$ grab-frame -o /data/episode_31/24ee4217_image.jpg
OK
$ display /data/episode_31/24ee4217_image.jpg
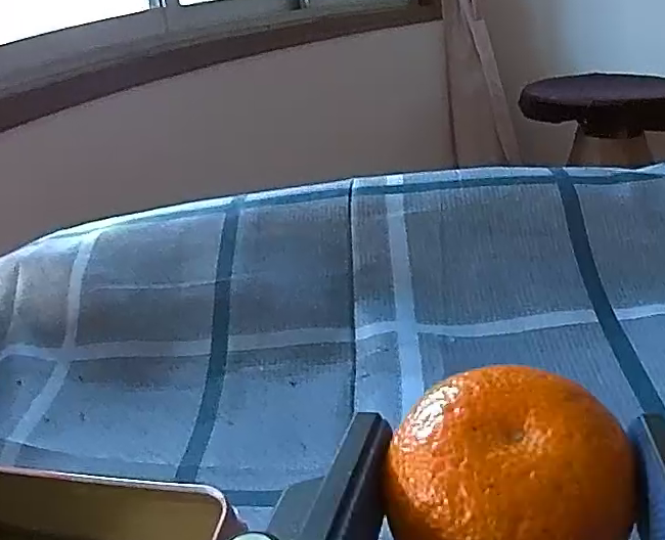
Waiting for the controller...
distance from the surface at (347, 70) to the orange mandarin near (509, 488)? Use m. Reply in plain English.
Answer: About 1.91m.
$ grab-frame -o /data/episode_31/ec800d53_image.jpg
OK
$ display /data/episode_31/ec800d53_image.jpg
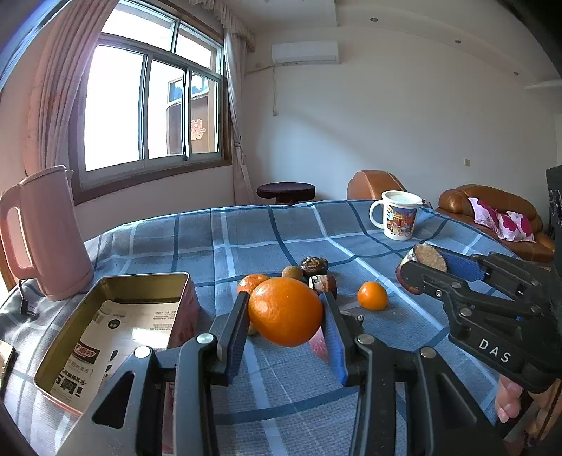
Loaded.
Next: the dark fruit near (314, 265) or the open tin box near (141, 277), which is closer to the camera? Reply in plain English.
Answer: The open tin box, I think.
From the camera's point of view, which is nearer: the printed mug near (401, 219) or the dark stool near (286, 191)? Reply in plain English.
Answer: It looks like the printed mug is nearer.
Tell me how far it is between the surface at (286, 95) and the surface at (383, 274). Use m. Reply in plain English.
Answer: Around 2.63m.
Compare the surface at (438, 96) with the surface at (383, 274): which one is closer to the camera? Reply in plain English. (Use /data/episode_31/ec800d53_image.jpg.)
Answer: The surface at (383, 274) sits closer.
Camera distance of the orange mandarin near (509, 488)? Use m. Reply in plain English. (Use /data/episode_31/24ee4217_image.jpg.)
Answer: It's about 0.09m away.
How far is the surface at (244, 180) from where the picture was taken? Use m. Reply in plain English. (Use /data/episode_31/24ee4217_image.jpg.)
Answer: It's about 1.60m away.
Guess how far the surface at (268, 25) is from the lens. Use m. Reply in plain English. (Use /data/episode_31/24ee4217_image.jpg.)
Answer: Depth: 1.61m.
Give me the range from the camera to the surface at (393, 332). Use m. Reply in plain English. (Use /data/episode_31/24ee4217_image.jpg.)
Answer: Maybe 0.32m.
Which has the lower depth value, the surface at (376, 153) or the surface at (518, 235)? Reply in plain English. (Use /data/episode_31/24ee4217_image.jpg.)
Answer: Going with the surface at (518, 235).
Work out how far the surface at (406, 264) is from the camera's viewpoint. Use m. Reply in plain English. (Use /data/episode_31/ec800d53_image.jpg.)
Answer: Depth: 0.14m.
